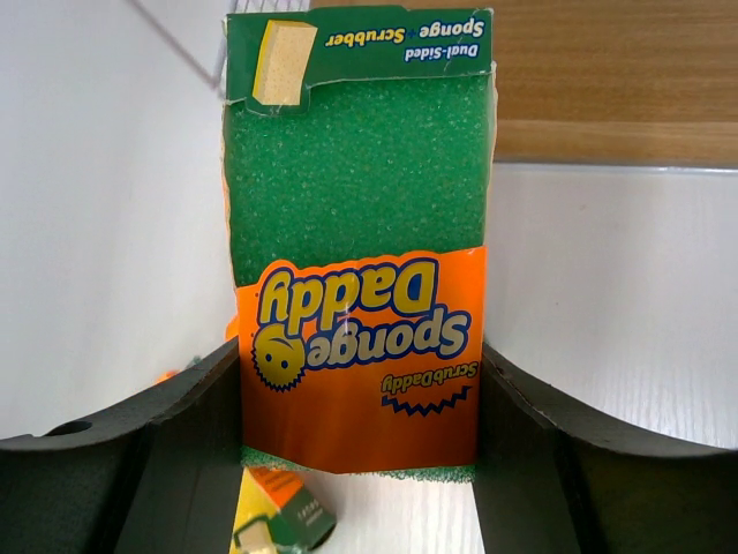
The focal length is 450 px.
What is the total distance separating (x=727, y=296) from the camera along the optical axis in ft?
0.71

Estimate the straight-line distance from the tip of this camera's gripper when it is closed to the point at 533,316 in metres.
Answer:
0.13

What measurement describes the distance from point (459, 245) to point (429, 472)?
55 mm

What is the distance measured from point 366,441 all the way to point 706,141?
23.1cm

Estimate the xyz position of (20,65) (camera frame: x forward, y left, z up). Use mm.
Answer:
(379, 296, 183)

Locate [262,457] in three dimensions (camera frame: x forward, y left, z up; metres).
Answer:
(0.115, 0.027, -0.045)

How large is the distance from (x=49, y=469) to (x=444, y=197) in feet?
0.29

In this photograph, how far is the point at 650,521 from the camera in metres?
0.05

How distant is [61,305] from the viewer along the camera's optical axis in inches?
12.67

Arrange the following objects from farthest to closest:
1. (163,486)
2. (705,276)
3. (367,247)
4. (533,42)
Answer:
(533,42)
(705,276)
(367,247)
(163,486)

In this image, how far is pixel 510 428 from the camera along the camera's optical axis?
9.4 cm

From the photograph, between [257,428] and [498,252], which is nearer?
[257,428]

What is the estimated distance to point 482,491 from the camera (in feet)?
0.38

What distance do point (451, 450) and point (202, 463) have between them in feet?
0.18

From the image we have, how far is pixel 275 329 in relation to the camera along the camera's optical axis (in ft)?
0.37

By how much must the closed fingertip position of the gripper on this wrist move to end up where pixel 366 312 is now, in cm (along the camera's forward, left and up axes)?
(-4.2, -0.3, 1.3)

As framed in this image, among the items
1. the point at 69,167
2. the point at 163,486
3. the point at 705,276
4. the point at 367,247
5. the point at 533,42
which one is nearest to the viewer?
the point at 163,486

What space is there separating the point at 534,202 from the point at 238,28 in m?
0.19

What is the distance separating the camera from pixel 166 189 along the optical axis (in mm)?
315

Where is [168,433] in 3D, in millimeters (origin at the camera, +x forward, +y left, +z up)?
(76, 34, -26)

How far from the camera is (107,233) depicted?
32.2 centimetres

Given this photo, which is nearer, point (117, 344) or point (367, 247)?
point (367, 247)

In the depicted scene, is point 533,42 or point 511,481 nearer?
point 511,481

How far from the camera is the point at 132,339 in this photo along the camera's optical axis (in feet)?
0.99

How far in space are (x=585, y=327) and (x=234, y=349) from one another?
7.24 inches

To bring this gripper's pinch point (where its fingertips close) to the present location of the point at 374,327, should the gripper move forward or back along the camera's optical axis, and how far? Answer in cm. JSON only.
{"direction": "back", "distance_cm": 4.2}

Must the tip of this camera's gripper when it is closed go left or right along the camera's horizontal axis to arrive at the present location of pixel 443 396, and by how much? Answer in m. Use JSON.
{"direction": "right", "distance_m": 0.021}
